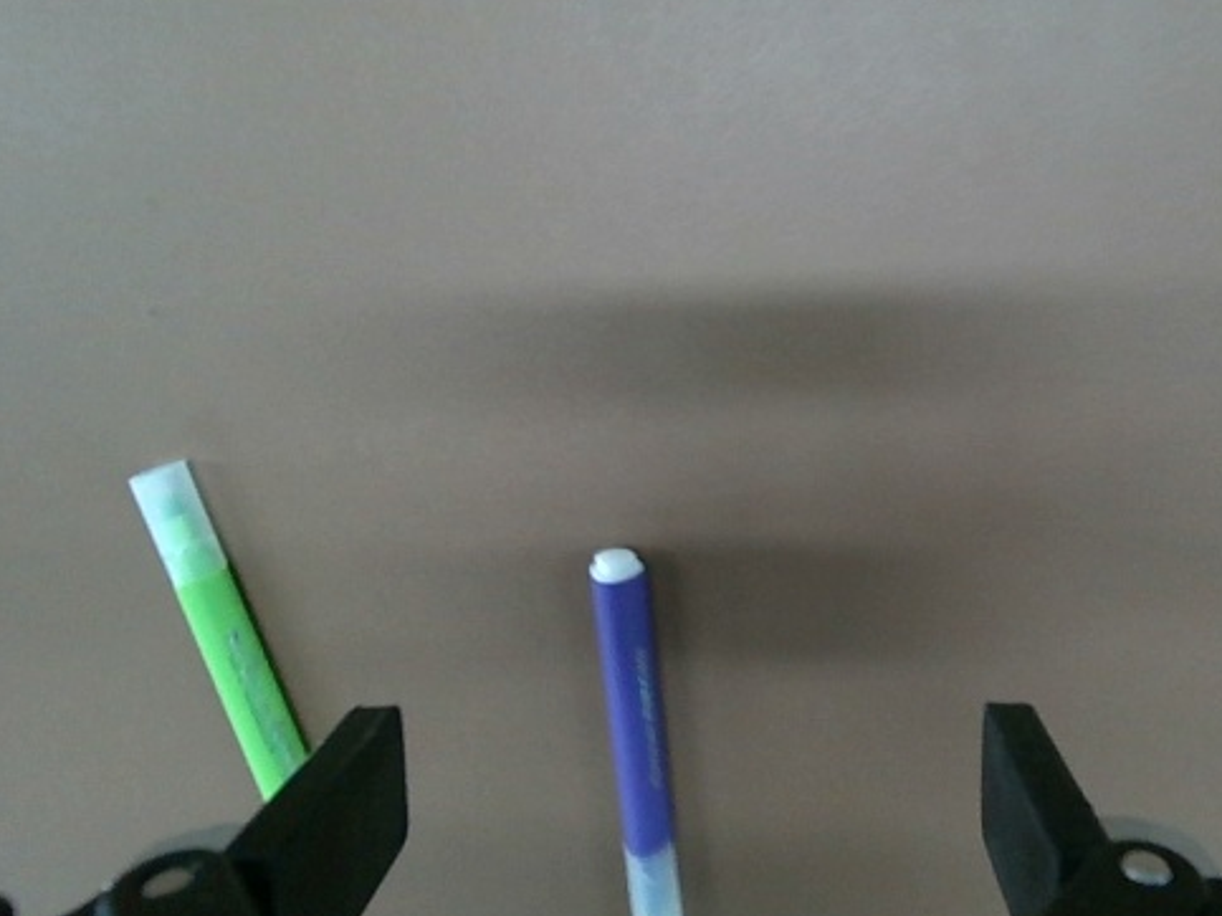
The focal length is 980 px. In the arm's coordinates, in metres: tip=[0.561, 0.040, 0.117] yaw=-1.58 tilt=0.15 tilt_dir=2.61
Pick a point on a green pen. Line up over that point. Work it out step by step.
Green pen: at (168, 492)
Going straight down, the gripper lands at: (754, 478)
Offset right in the picture: about -0.177 m
Offset up in the picture: about -0.005 m
Picture right, in the arm's axes = (cos(yaw), sin(yaw)) = (cos(-1.58), sin(-1.58)) = (-0.009, -1.000)
Picture up, in the arm's axes = (-sin(yaw), cos(yaw)) = (1.000, -0.009)
Move = offset right * picture right + offset up * picture up = -0.177 * (-0.009, -1.000) + (-0.005) * (1.000, -0.009) = (-0.003, 0.177) m
Goal = tip + move = (0.561, 0.040) + (-0.003, 0.177) = (0.558, 0.217) m
Length of the move = sqrt((-0.003)^2 + 0.177^2) = 0.177 m
Lined up before the move (within 0.02 m)? 0.177 >= 0.02, so no
